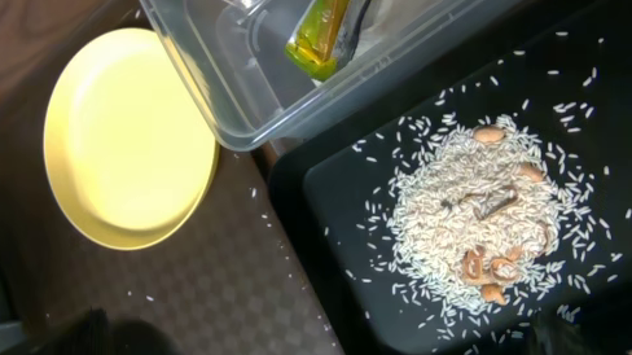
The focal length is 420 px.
is the yellow plate at [131, 148] on the left or right of the robot's hand in this shot?
left
If the camera-carrying gripper advances 24 inches, do the fingertips travel past the point even with the yellow plate at [131, 148]? (yes/no)
yes
